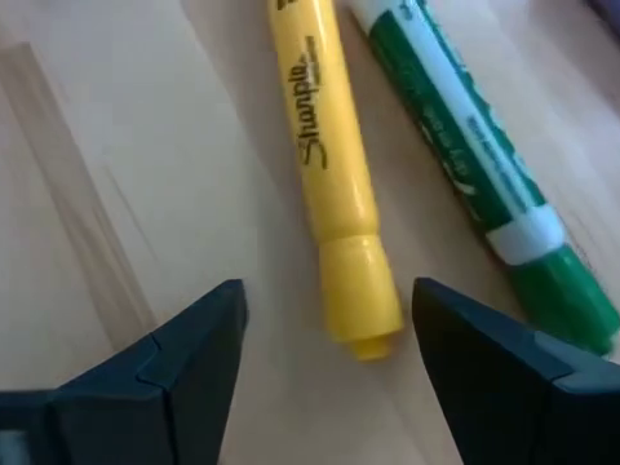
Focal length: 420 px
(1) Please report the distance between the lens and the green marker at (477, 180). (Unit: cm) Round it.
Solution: 10
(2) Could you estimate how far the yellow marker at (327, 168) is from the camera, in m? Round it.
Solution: 0.10
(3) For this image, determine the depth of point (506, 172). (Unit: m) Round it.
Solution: 0.10
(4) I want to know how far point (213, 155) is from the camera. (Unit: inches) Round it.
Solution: 4
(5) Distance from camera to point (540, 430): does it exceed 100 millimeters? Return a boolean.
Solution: False
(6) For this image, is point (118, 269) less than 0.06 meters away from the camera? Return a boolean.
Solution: False
